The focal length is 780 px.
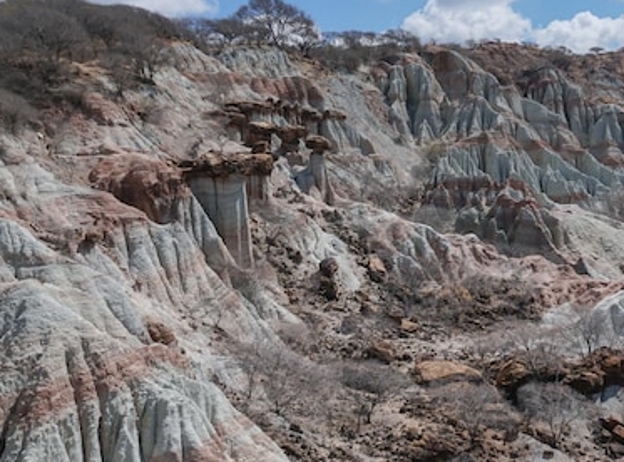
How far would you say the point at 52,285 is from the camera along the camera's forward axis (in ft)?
54.7

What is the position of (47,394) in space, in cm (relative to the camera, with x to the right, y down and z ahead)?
(-447, 275, 1347)

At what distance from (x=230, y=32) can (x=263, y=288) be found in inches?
1512

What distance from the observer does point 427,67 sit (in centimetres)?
6832

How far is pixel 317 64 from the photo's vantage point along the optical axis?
62678 mm

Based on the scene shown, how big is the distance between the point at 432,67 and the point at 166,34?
95.6 ft

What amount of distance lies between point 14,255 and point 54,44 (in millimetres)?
21381

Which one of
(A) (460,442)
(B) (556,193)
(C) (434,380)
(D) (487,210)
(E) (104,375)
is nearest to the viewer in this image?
(E) (104,375)

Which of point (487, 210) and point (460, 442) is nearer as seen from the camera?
point (460, 442)

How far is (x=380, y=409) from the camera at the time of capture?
72.1 feet

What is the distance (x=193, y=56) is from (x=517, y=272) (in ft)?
76.9

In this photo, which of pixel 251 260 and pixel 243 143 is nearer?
pixel 251 260

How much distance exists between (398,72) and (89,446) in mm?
56520

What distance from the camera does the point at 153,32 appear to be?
47.8m

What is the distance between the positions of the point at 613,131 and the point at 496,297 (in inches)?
1662

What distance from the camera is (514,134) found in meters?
62.3

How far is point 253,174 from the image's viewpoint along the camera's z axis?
34.4 meters

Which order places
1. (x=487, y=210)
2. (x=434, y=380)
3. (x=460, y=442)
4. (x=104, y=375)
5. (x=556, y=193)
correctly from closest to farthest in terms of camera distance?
(x=104, y=375) < (x=460, y=442) < (x=434, y=380) < (x=487, y=210) < (x=556, y=193)

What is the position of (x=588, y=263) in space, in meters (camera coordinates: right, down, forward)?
(14.82, 1.74, 41.20)

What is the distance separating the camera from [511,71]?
76.2m

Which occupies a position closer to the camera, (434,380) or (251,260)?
(434,380)

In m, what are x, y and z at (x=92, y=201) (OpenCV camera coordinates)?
(-6.79, -0.93, 24.32)

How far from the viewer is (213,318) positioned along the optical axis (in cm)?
2395
